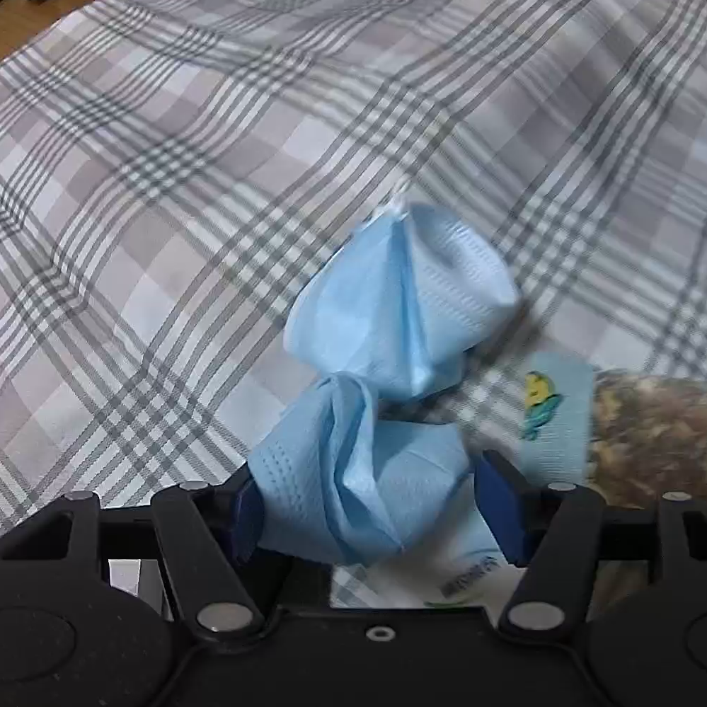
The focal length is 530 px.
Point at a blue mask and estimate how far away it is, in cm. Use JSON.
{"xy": [415, 290], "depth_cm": 18.8}
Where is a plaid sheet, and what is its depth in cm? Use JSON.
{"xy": [698, 153], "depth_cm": 28.5}
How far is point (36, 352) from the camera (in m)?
0.221
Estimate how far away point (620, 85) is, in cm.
29.4
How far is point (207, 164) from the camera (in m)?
0.256
